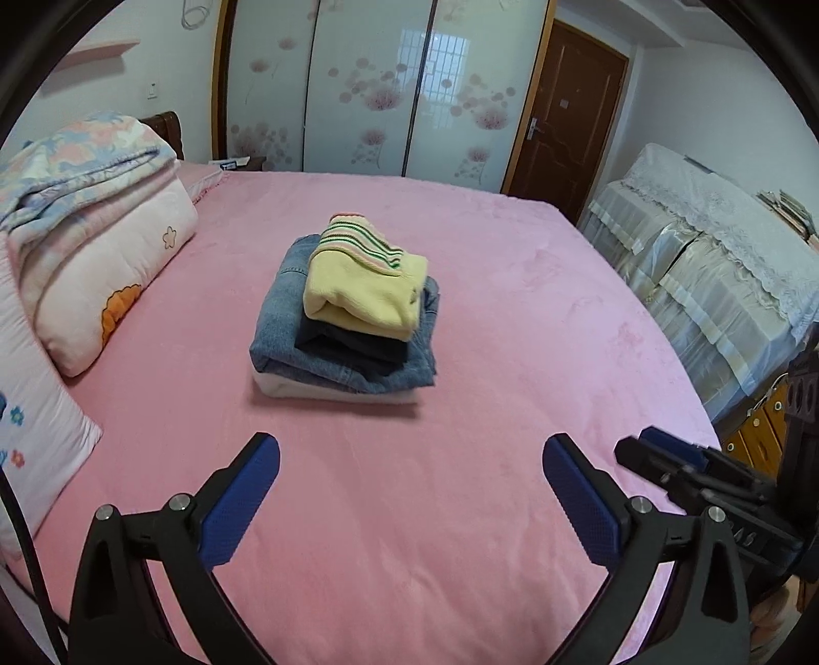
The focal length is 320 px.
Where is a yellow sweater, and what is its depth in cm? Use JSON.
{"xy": [363, 296], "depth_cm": 37.5}
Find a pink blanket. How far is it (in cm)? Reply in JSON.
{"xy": [460, 460], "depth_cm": 42.5}
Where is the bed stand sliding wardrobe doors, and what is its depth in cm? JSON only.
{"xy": [368, 87], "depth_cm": 144.5}
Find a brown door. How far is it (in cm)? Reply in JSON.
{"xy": [563, 107], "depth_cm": 189.4}
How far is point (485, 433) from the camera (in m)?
0.461
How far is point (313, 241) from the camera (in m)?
0.545
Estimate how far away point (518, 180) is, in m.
2.461
